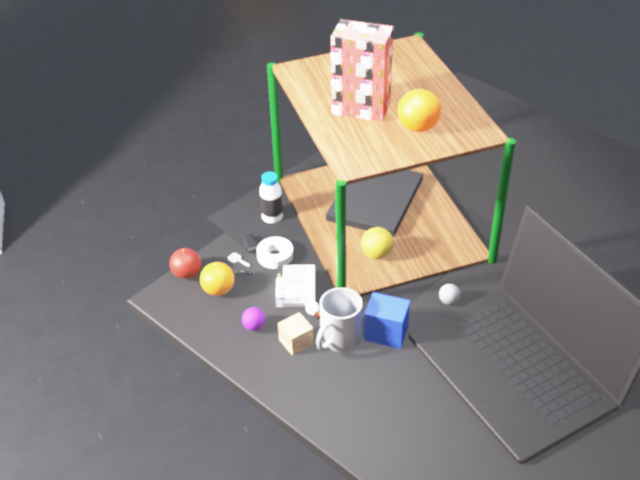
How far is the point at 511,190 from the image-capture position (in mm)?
1941

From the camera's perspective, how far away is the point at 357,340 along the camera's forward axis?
5.306ft

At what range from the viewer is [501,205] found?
1.67 m

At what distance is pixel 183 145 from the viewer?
318.9cm

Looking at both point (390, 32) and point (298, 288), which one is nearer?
point (390, 32)

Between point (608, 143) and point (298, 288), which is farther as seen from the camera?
point (608, 143)

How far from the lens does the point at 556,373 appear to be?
1.56 m

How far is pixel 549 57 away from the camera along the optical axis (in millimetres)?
3563

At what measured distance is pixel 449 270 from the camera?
1.76 metres

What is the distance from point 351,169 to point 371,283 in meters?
0.29

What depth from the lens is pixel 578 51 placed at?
11.782 feet

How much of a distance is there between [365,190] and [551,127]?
517 millimetres

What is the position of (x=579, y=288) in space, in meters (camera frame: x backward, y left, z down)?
(-1.523, -0.442, 0.083)

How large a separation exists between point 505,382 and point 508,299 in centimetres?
19.9

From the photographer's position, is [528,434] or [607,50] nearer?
[528,434]

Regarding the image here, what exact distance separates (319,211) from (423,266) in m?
0.27

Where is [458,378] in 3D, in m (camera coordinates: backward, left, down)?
(-1.554, -0.241, 0.241)
